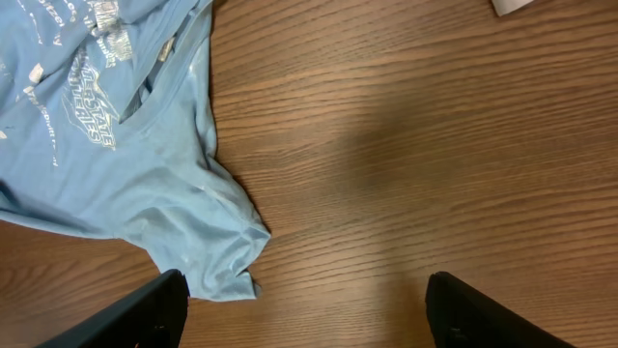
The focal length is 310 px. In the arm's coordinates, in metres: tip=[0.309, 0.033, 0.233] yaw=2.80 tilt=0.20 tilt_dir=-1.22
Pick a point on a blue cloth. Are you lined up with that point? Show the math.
Blue cloth: pixel (112, 174)
Going straight down, the gripper lands at: (338, 144)
Offset right in the picture ≈ -0.272 m
Offset up in the picture ≈ -0.045 m
Picture right, in the arm's axes = (cos(yaw), sin(yaw)) = (cos(2.80), sin(2.80)) = (-0.942, 0.335)
Picture up, in the arm's axes = (-sin(yaw), cos(yaw)) = (-0.335, -0.942)
Move = offset right · picture right + offset up · picture up = -0.272 · (-0.942, 0.335) + (-0.045) · (-0.335, -0.942) = (0.271, -0.049) m
Target = tip + move = (0.309, 0.033) + (0.271, -0.049) = (0.580, -0.016) m
Distance to move = √(0.271² + (-0.049)²) = 0.275 m
Lined up (within 0.02 m)? 0.275 ≥ 0.02, so no
